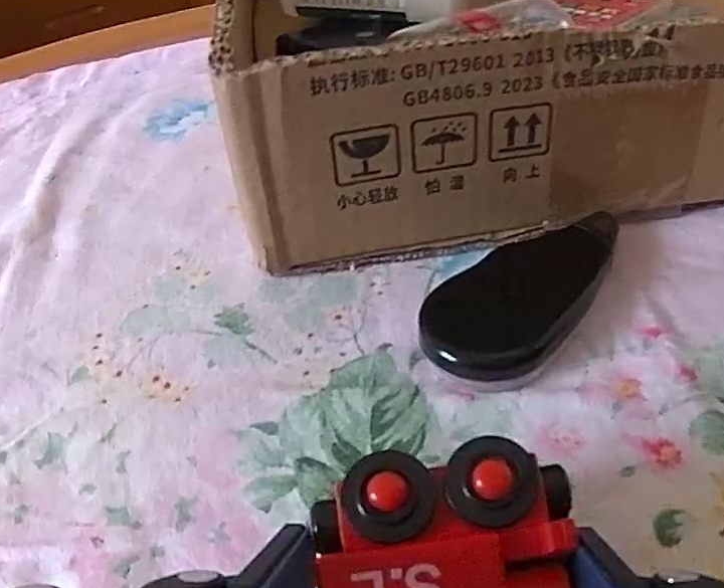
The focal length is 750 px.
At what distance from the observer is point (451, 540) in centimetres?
12.6

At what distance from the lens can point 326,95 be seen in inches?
8.03

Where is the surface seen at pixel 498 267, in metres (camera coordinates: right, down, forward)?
(0.041, -0.008, 0.226)

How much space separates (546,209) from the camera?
0.805 ft

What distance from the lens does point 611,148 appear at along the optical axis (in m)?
0.231

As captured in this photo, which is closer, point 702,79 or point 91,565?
point 91,565

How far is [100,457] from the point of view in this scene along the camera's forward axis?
199mm

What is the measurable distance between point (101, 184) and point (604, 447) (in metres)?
0.224

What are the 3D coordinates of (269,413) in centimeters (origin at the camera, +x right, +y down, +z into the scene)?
(-2.6, 3.3, 20.6)

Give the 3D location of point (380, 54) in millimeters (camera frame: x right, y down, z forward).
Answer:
(4, -65, 197)

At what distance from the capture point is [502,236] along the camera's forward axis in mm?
250

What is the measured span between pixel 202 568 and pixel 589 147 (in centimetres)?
17.0

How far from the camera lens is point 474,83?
20.9cm

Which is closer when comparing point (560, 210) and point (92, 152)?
point (560, 210)

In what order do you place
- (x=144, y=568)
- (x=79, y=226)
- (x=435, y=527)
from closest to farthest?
(x=435, y=527), (x=144, y=568), (x=79, y=226)

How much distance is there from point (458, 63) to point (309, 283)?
0.282 feet

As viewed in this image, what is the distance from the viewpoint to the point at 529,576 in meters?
0.125

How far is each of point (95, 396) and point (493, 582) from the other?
0.462ft

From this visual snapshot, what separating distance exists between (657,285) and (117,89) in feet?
0.909

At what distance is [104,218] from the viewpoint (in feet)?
0.923

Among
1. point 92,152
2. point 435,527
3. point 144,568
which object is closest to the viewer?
point 435,527

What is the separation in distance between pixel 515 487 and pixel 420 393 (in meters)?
0.076

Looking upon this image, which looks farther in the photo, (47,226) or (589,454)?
(47,226)
